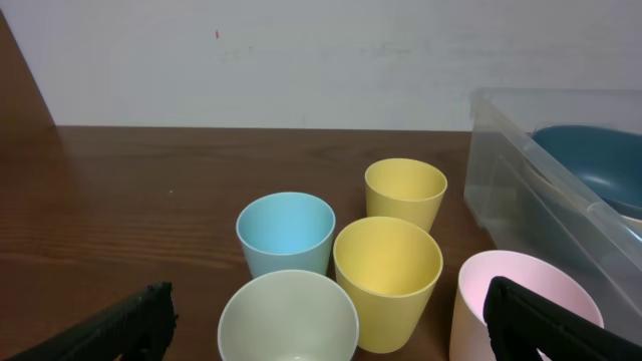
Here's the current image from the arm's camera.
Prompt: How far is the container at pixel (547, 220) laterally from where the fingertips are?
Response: Right: 0.17 m

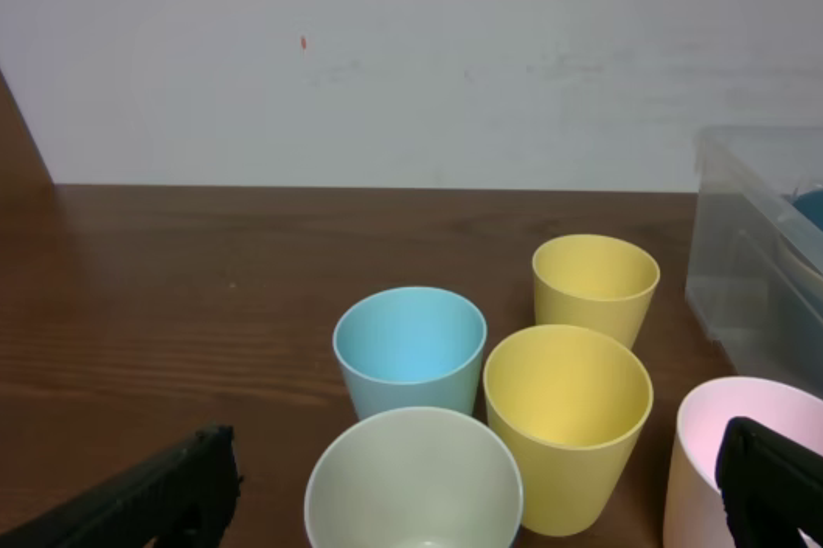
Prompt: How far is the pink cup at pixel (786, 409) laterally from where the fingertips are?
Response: Right: 0.14 m

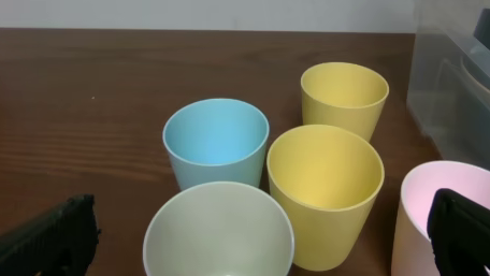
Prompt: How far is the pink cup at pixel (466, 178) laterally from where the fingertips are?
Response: Right: 0.14 m

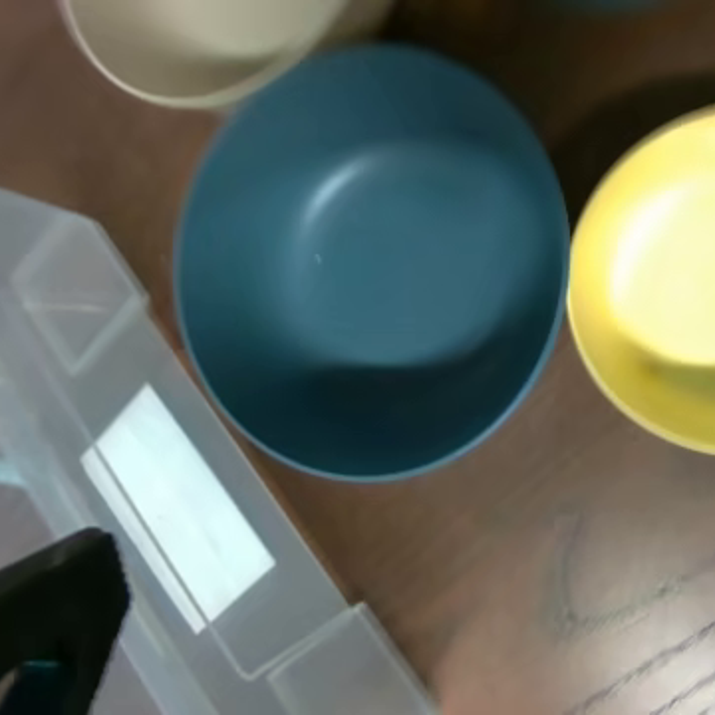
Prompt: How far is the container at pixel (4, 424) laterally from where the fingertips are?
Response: Left: 0.14 m

